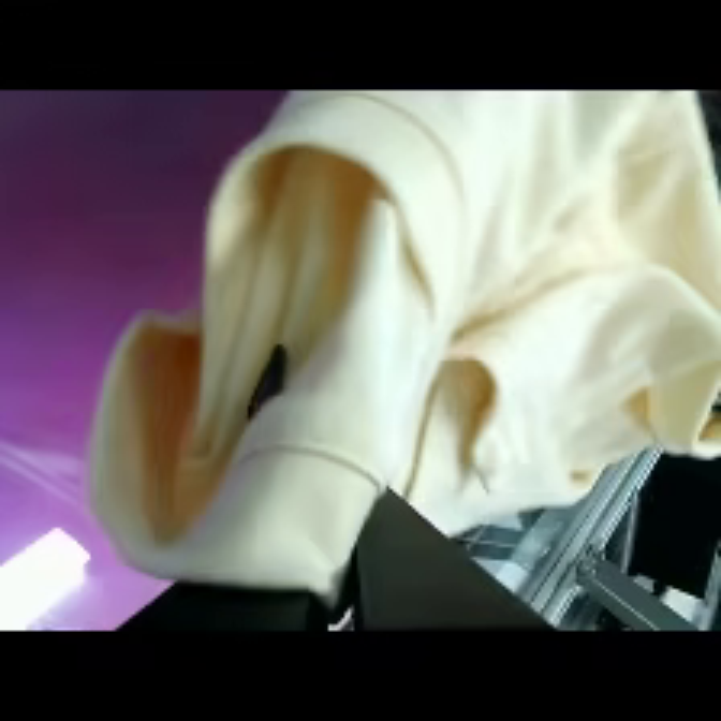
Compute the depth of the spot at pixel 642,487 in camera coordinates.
0.717 m
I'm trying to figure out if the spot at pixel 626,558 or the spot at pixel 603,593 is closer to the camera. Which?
the spot at pixel 603,593
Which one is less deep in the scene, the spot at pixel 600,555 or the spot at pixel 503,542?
the spot at pixel 503,542
